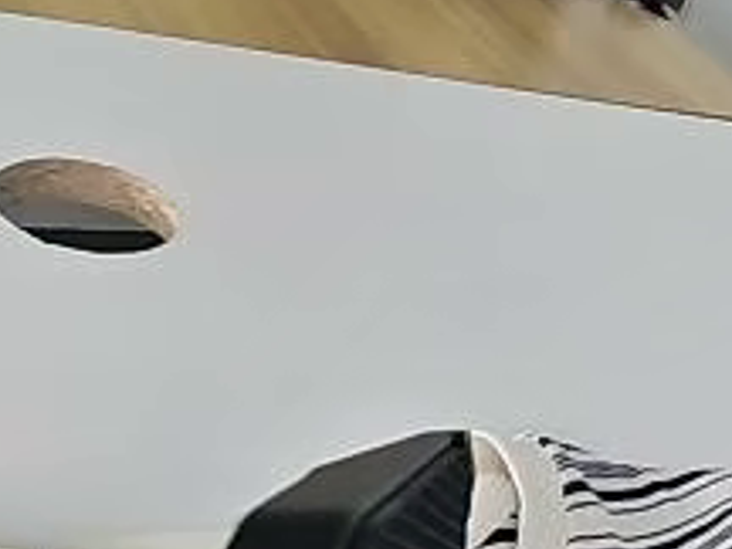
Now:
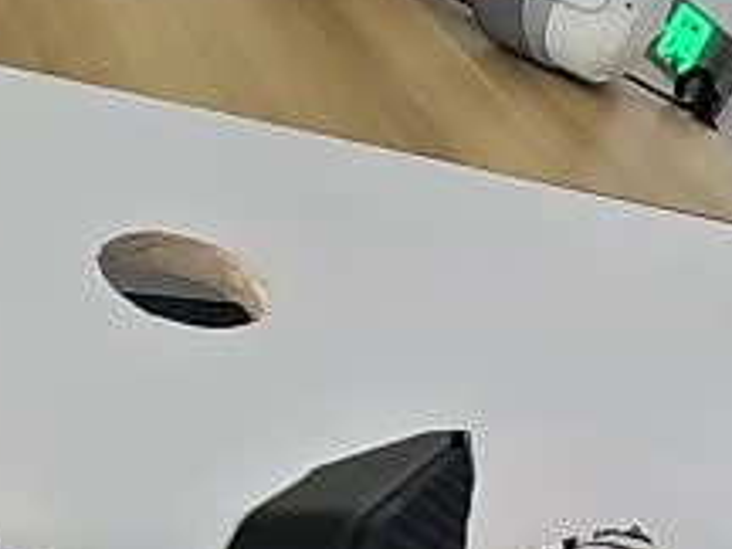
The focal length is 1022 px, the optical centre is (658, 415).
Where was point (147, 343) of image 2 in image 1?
[38, 273]
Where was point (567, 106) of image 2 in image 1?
[504, 2]
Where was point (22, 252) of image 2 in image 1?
out of view
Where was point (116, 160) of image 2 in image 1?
[2, 84]
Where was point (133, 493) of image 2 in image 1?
[32, 429]
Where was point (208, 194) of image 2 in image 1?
[107, 114]
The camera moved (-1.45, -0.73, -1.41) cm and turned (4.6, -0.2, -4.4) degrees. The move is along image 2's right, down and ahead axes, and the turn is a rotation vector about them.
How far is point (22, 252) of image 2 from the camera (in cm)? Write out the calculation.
In image 1: out of view, so can't triangulate
Depth ≈ 28.5 cm
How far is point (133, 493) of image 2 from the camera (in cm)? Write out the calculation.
In image 1: (32, 429)
Lens distortion: small
With the camera's turn undone = (32, 429) rotated by (-4.6, 0.2, 4.4) degrees = (33, 463)
Parallax in x = 33 - 133 = -100 px
Pixels from centre = 33 - 658 = -625 px
Depth = (focal length × move right - pixels from centre × move ahead) / parallax = (1022 × (-1.45) - (-625) × (-1.41)) / (-100) = (-1481.9 - 881.25) / (-100) = -2363.15 / (-100) = 23.6 cm
